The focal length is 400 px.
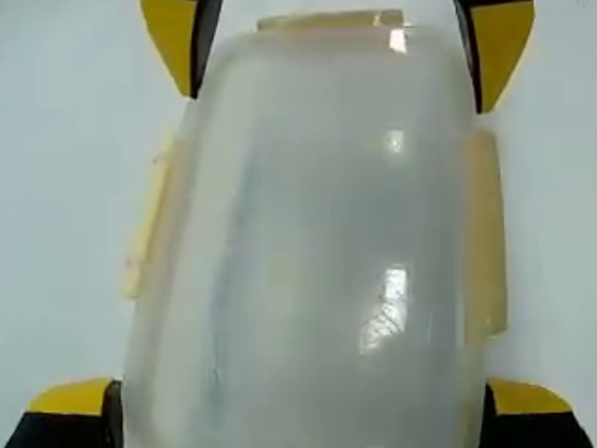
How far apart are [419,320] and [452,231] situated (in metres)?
0.041

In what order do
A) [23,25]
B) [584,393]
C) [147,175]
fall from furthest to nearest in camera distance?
[23,25] > [147,175] > [584,393]

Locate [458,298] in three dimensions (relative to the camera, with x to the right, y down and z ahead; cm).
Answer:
(6.5, 3.1, 15.1)

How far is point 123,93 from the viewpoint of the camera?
0.896 feet

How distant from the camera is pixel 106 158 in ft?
0.824

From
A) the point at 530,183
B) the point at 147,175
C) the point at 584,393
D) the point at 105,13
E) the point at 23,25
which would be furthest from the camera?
the point at 23,25

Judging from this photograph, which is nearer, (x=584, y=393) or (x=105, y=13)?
(x=584, y=393)

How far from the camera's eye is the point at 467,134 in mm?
171

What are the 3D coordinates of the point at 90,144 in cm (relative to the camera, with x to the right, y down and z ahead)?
(-15.7, -5.7, 26.3)

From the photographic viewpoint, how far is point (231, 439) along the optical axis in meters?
0.148

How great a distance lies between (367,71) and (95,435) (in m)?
0.188

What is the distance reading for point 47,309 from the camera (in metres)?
0.221

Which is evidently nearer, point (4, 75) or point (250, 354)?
point (250, 354)

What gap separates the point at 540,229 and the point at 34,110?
41.4 centimetres

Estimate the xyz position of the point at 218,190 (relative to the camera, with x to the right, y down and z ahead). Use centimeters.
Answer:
(-3.8, -1.6, 18.6)

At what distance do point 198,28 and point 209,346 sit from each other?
12.7 centimetres

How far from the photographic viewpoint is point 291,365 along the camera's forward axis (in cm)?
15.3

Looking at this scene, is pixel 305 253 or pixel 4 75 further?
pixel 4 75

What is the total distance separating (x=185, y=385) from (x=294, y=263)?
7.4 cm

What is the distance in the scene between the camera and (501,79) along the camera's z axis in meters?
0.113

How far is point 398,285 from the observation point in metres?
0.156

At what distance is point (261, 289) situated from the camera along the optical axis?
16.8 cm

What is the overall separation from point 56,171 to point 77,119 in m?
0.048
